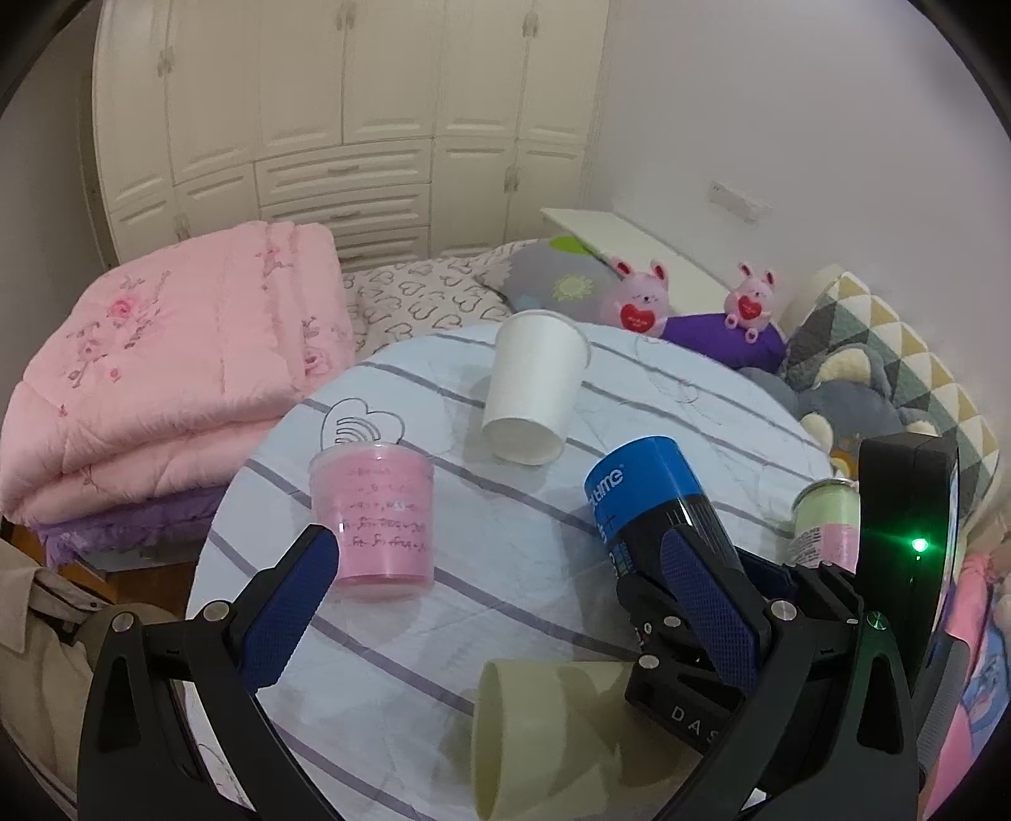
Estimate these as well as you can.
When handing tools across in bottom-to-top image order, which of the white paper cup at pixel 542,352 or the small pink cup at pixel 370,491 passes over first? the small pink cup
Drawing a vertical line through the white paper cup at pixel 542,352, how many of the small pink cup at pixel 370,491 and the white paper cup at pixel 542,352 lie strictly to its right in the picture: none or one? none
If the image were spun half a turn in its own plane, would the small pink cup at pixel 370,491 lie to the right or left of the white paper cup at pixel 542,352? right
